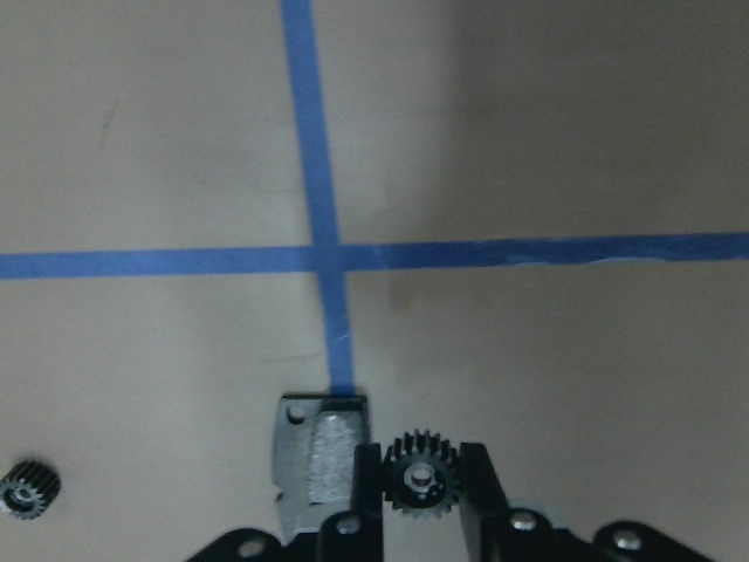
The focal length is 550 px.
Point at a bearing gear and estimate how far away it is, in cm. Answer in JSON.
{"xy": [423, 486], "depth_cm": 14.9}
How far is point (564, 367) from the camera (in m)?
0.216
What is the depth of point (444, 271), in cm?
20.5
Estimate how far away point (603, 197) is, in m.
0.193
